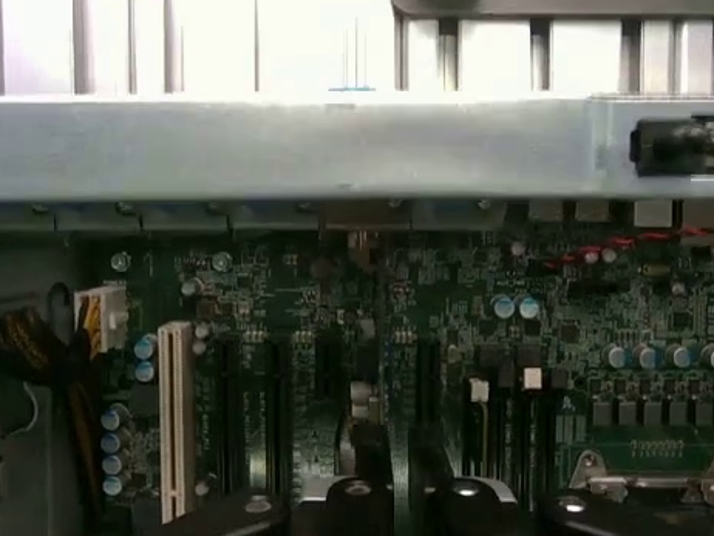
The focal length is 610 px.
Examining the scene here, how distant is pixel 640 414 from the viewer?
0.808 ft

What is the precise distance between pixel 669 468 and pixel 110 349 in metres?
0.236

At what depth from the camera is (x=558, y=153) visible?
9.6cm

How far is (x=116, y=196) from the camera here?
9.9 cm

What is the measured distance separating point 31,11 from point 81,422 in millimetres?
173

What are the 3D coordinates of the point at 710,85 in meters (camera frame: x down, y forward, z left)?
(-0.079, 0.258, -0.153)

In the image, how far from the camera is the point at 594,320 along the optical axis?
0.805 feet

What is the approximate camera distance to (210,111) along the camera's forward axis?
0.096 meters

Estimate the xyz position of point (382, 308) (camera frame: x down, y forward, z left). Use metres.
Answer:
(0.016, 0.248, -0.010)

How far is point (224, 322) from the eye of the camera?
9.84 inches

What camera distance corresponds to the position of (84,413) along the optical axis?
0.240m

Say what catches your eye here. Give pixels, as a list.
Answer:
- thin dark gpu [408,476]

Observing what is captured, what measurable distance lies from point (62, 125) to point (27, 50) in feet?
0.648

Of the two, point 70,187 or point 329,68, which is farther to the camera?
point 329,68

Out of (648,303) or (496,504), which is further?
(648,303)

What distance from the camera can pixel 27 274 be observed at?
0.213 meters

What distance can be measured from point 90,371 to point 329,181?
0.184m
